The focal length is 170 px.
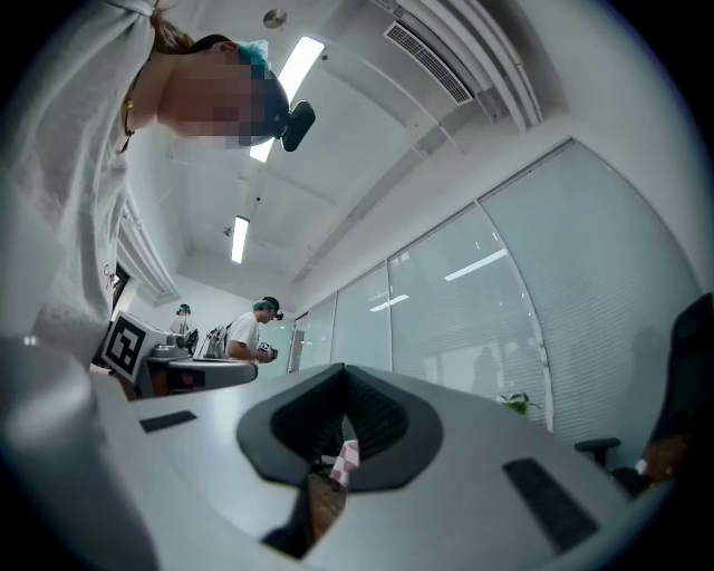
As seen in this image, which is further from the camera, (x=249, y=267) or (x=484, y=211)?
(x=249, y=267)

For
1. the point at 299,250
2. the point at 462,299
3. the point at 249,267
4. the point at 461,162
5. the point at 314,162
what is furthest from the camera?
the point at 249,267

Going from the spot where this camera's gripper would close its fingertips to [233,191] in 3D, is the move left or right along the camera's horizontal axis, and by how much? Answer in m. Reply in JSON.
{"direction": "left", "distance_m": 1.724}

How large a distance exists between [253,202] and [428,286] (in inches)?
103.58

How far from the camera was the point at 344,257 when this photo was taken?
111.85 inches

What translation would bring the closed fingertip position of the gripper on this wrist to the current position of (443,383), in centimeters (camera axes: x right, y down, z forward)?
(64.9, 63.9, 86.9)

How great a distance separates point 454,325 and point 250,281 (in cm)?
405.9

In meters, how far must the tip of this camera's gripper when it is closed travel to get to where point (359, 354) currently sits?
1.810

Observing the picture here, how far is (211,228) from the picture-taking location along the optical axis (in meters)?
2.576

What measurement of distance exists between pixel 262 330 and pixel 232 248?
6.390 feet

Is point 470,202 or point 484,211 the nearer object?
point 484,211

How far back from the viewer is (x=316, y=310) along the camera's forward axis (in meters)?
3.139

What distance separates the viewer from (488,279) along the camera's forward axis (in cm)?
96.2

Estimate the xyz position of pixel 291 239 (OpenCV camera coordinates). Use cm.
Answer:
(-113.6, -84.9, 310.9)

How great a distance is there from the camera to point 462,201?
128.2 cm

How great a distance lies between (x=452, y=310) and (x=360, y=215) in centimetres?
216.6

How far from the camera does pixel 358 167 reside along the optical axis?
2.005m

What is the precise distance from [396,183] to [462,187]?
111.9 cm

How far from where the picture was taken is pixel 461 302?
3.540 ft

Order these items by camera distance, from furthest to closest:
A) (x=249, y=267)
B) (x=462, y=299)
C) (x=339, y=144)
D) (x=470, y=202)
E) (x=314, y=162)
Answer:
(x=249, y=267), (x=314, y=162), (x=339, y=144), (x=470, y=202), (x=462, y=299)

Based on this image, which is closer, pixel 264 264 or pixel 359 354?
pixel 359 354

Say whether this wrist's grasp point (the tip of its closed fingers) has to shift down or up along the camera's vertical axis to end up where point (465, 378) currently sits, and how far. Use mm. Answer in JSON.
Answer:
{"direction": "down", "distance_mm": 562}

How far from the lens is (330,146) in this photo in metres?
1.756

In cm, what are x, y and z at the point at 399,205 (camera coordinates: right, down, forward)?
(64.4, -100.7, 203.2)

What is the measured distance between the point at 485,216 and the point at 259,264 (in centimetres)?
421.8

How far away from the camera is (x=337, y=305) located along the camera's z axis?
254.2 cm

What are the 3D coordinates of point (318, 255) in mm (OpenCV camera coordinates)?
(-697, -591, 3606)
